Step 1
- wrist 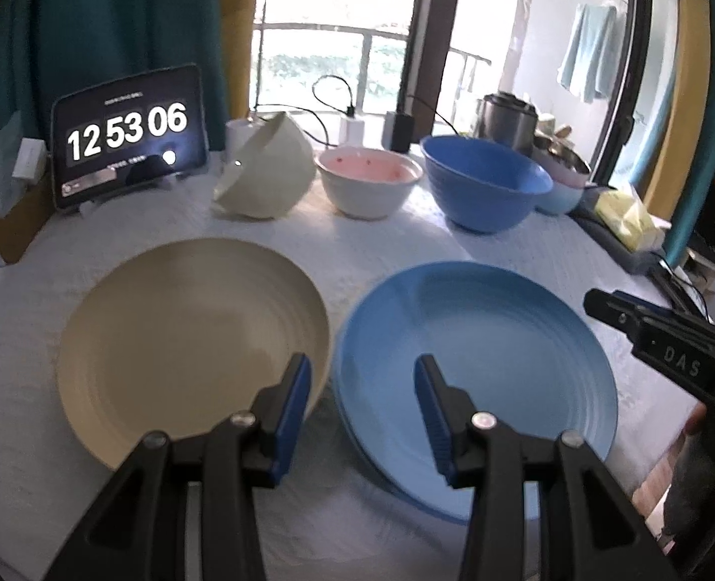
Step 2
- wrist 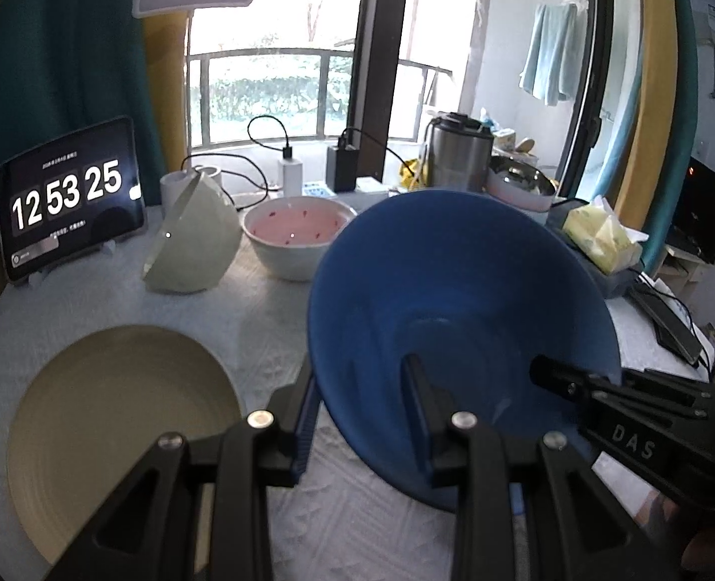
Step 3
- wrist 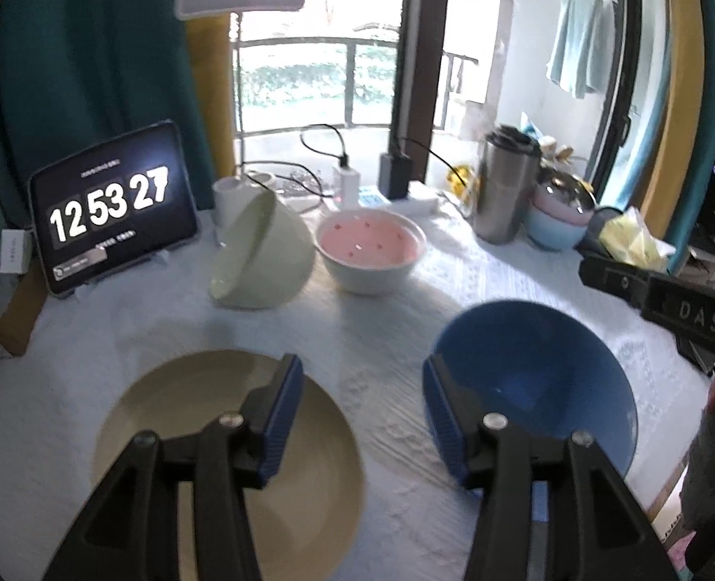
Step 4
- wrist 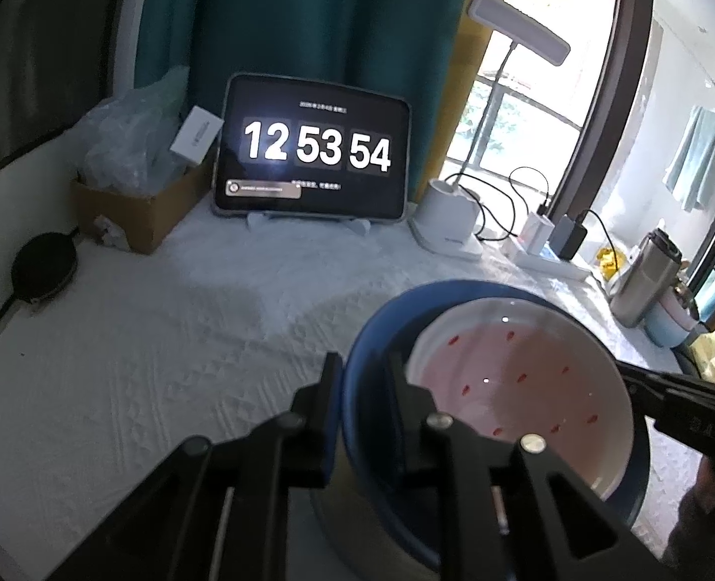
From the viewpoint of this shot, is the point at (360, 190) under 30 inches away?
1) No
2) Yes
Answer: 2)
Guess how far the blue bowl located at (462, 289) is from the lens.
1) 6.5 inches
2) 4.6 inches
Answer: 1)
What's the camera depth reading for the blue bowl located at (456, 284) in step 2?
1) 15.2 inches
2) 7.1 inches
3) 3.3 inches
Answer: 2)
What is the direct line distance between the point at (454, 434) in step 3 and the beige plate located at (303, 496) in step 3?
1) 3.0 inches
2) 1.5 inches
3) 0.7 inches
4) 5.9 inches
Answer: 4)
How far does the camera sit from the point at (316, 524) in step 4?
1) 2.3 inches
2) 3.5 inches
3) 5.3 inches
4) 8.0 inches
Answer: 3)
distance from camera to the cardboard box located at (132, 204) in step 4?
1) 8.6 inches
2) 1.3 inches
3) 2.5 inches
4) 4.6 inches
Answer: 1)
